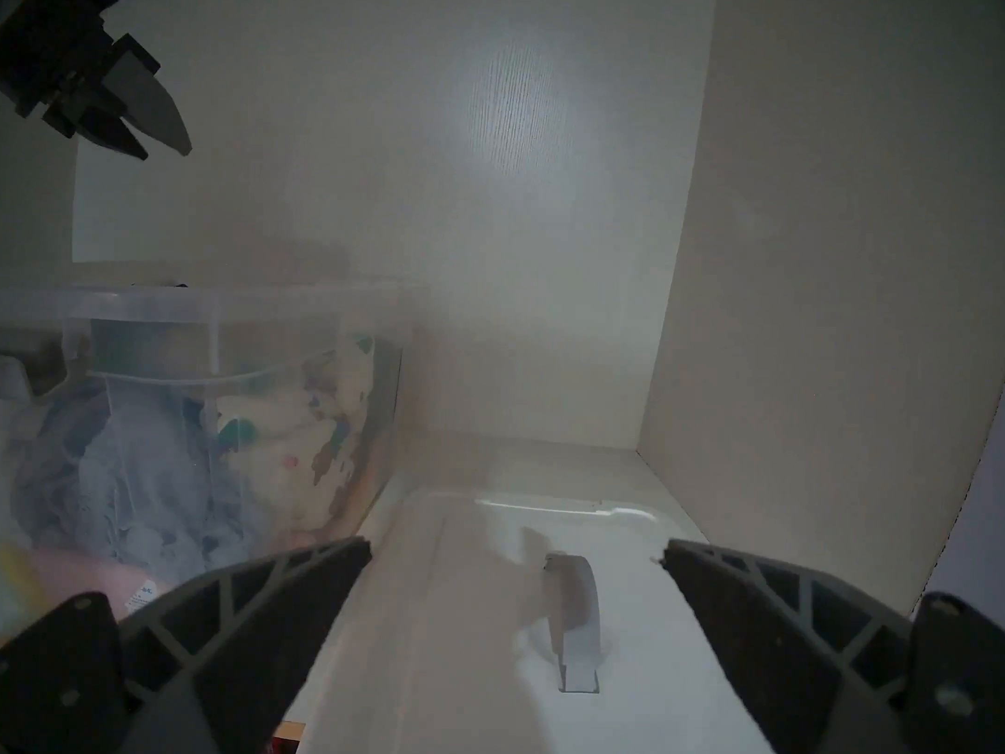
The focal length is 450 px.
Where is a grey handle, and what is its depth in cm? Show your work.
Location: (578, 588)
Edges: (567, 554), (585, 692)
Span in the image = √((585 - 567)² + (692 - 554)²) = 139 px
True span ≈ 9.5 cm
Depth = focal length × true span / span in the image = 450 × 9.5 / 139 = 30.8 cm
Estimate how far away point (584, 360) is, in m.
0.711
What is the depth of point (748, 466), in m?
0.448
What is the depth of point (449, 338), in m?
0.687
